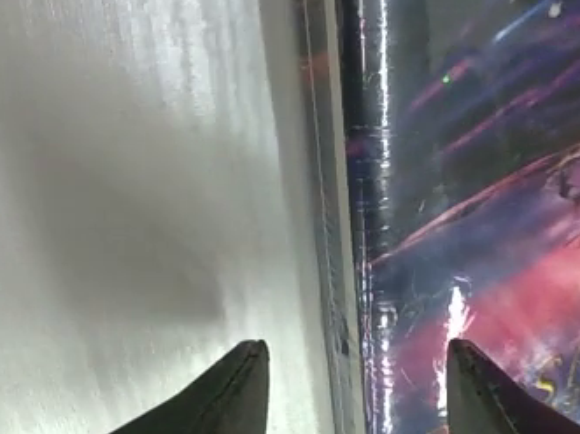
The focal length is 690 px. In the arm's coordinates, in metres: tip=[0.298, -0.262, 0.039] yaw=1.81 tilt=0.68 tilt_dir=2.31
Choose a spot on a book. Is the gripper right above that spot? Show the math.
Book: at (545, 34)
Where the gripper would land: (305, 312)
Gap right in the image ≈ 0.045 m
Gap up in the image ≈ 0.063 m
Image right, in the arm's axes = (cos(yaw), sin(yaw)) = (cos(1.81), sin(1.81)) = (-0.237, 0.972)
Image up, in the arm's axes = (-sin(yaw), cos(yaw)) = (-0.972, -0.237)
Move = gap right × image right + gap up × image up = 0.045 × (-0.237, 0.972) + 0.063 × (-0.972, -0.237) = (-0.072, 0.029) m
New position = tip + move = (0.298, -0.262) + (-0.072, 0.029) = (0.226, -0.233) m
Distance to move = √((-0.072)² + 0.029²) = 0.078 m
Lined up (within 0.02 m)? 0.078 ≥ 0.02, so no
